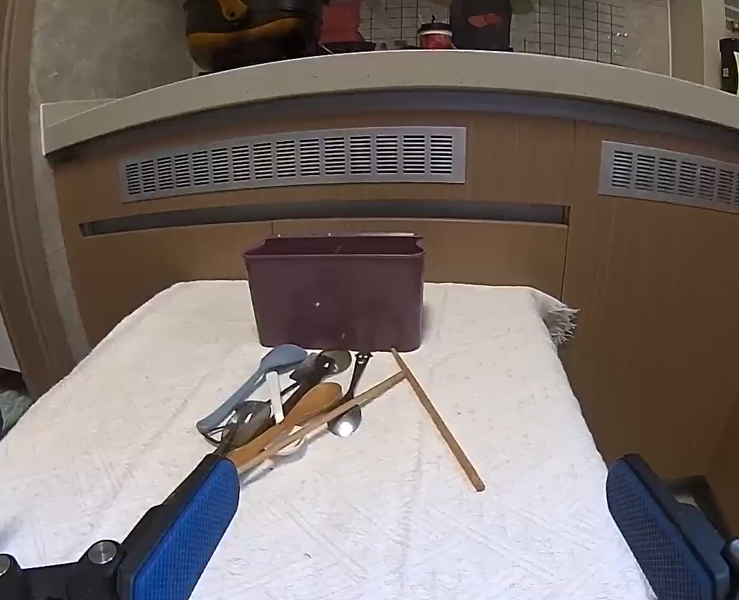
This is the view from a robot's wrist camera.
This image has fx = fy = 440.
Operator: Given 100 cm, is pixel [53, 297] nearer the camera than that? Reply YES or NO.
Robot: YES
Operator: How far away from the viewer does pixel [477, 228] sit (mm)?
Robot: 600
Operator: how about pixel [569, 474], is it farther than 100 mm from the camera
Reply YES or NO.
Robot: YES
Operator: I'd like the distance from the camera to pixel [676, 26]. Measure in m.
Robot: 0.780
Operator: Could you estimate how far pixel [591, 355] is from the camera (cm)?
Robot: 63.3
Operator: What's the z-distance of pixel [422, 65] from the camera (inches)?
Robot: 20.1
